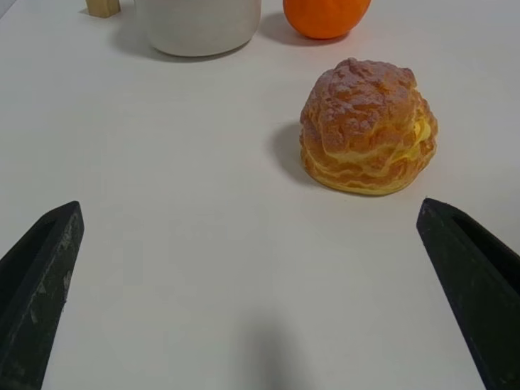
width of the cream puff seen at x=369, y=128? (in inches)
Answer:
2.8 in.
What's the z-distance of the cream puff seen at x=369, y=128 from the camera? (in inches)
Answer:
8.8 in.
